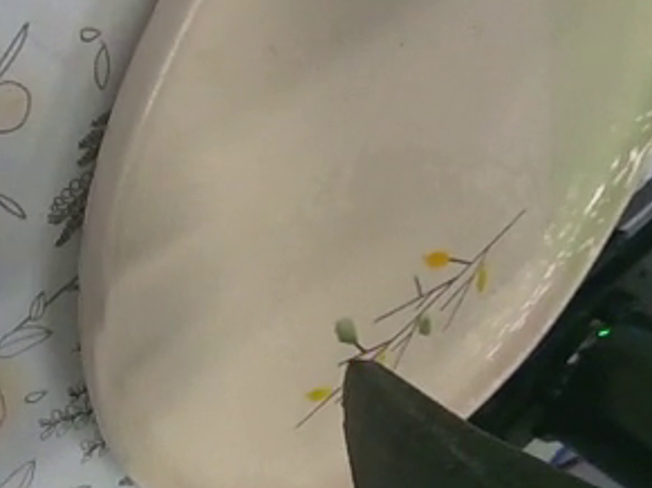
the surface at (41, 3) depth estimate (mm) = 132
measured depth of the plate at (413, 106) (mm) = 214
point-to-point distance the plate at (413, 106)–the surface at (25, 79) (mm) = 103
